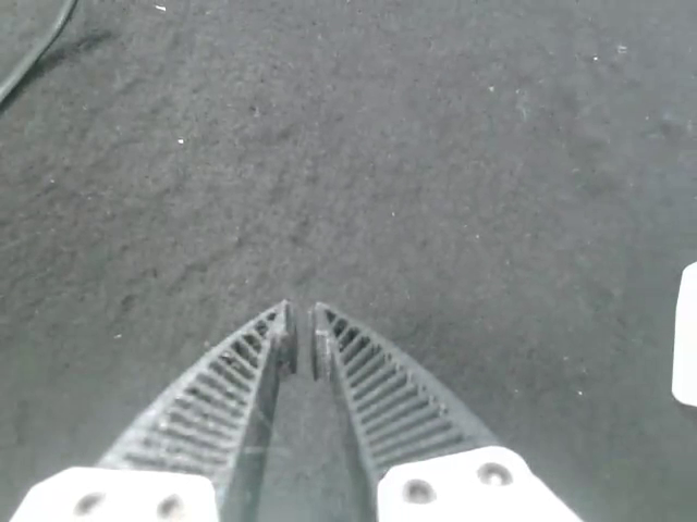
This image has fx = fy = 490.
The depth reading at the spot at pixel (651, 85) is 19.5 cm.
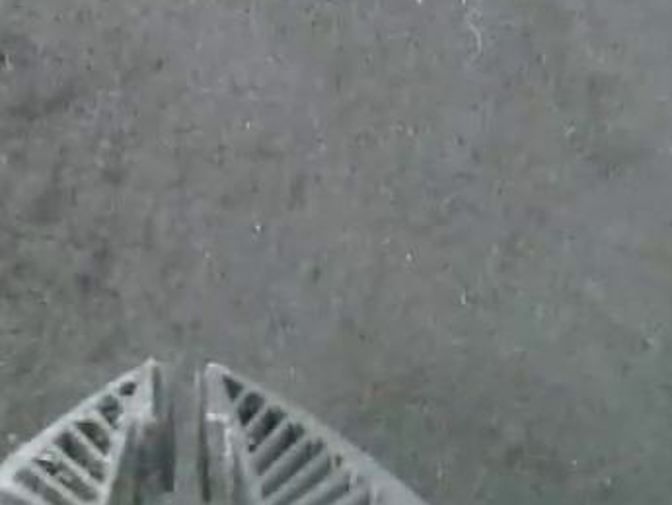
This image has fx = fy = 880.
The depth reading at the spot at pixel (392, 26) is 20.1 cm.
